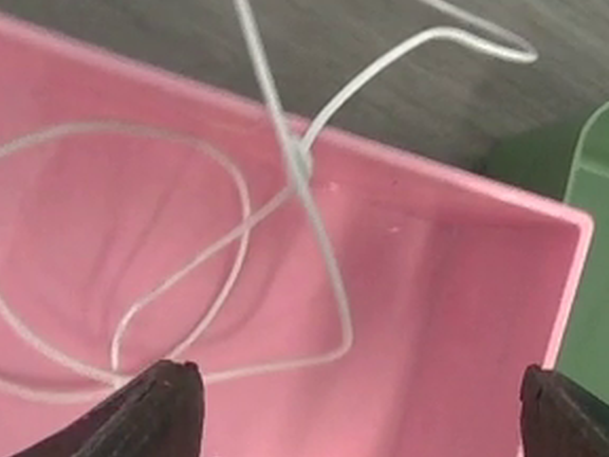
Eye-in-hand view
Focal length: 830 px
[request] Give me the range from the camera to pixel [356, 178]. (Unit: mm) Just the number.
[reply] 193
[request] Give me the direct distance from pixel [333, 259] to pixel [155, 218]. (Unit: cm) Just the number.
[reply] 4.7
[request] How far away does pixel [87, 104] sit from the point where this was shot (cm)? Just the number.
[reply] 21.2
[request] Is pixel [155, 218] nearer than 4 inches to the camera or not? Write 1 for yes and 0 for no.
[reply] 0
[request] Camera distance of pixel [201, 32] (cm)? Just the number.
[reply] 22.2
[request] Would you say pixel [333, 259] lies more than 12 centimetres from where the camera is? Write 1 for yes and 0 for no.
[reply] 1
